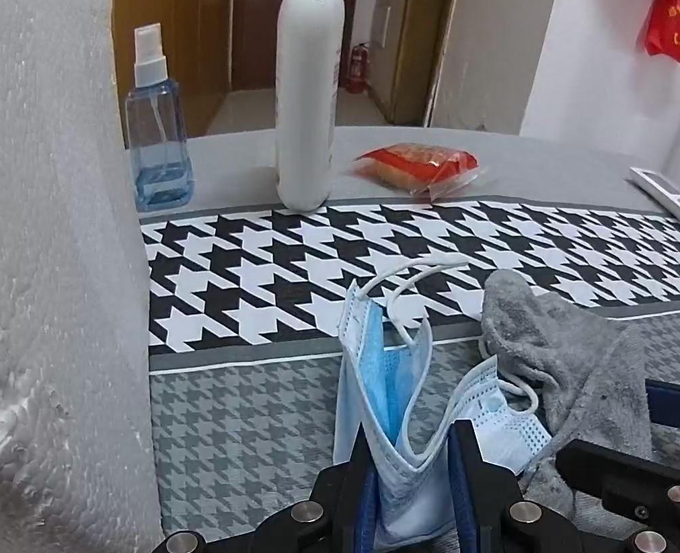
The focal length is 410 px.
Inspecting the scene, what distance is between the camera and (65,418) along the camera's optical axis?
0.072 metres

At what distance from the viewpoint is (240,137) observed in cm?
37.9

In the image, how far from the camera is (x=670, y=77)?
41.03 inches

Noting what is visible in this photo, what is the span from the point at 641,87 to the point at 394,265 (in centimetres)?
149.7

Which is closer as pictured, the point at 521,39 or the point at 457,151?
the point at 457,151

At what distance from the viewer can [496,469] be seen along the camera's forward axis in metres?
0.086

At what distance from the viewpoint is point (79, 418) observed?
0.078 meters

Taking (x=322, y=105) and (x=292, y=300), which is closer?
(x=292, y=300)

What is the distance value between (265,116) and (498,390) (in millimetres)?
2934

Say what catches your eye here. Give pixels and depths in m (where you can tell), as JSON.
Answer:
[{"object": "pump bottle", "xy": [309, 87], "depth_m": 0.216}, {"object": "blue mask", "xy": [388, 416]}]

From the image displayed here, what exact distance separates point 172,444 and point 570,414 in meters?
0.154

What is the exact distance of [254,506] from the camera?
0.123 m

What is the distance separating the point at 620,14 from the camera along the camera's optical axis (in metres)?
0.912

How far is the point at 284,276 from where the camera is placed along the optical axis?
217mm

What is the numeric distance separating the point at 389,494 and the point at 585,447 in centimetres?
6.7

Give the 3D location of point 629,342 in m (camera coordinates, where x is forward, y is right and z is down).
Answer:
(0.149, 0.127, 0.027)

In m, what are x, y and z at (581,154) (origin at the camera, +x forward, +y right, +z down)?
(0.416, 0.277, -0.154)

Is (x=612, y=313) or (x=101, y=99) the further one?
(x=612, y=313)
